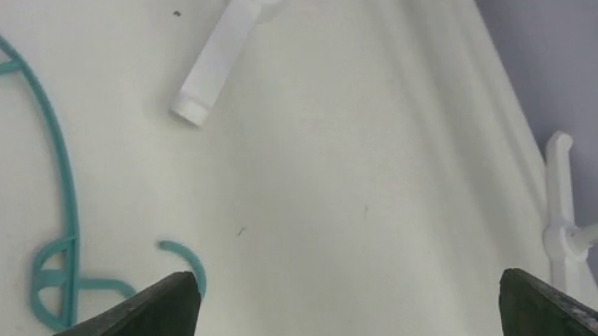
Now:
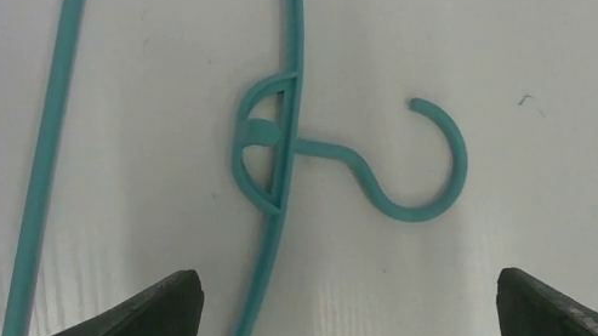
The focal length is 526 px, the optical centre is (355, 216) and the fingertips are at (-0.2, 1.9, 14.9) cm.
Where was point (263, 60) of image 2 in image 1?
[48, 231]
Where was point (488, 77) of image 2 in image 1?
[214, 220]
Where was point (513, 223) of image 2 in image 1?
[249, 318]
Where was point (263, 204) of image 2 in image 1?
[58, 326]
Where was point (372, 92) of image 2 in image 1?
[132, 241]
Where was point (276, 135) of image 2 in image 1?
[63, 278]
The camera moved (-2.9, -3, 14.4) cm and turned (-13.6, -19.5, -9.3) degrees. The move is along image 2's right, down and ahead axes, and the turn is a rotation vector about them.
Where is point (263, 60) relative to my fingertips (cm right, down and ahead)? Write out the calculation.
Same point in image 1: (48, 231)
Lens distortion: small
With the camera's turn undone = (48, 231) rotated by (13.6, 19.5, 9.3) degrees = (261, 78)
Shift in y = 78 - 60 = 18 px
Pixels from centre = 78 - 216 = -138 px
Depth = (focal length × move down - pixels from centre × move ahead) / shift = (526 × (-3) - (-138) × 14.4) / 18 = (-1578 - (-1987.2)) / 18 = 409.2 / 18 = 22.7 cm
Right of the camera = (x - centre x) × depth / focal length = (263 - 355) × 22.7 / 526 = -4.0 cm
Down from the camera = (y - centre y) × depth / focal length = (60 - 216) × 22.7 / 526 = -6.7 cm
Offset = (right, down, depth) - fingertips = (-4.0, -6.7, 22.7) - (-0.2, 1.9, 14.9) = (-3.8, -8.6, 7.8) cm
Between the fingers? no
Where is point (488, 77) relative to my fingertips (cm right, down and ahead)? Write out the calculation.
Same point in image 1: (214, 220)
Lens distortion: small
With the camera's turn undone = (214, 220) rotated by (13.6, 19.5, 9.3) degrees = (406, 86)
Shift in x = 406 - 488 = -82 px
Pixels from centre = 406 - 355 = 51 px
Depth = (focal length × move right - pixels from centre × move ahead) / shift = (526 × (-2.9) - 51 × 14.4) / (-82) = (-1525.4 - 734.4) / (-82) = -2259.8 / (-82) = 27.6 cm
Right of the camera = (x - centre x) × depth / focal length = (488 - 355) × 27.6 / 526 = 7.0 cm
Down from the camera = (y - centre y) × depth / focal length = (77 - 216) × 27.6 / 526 = -7.3 cm
Offset = (right, down, depth) - fingertips = (7.0, -7.3, 27.6) - (-0.2, 1.9, 14.9) = (7.2, -9.2, 12.7) cm
Between the fingers? no
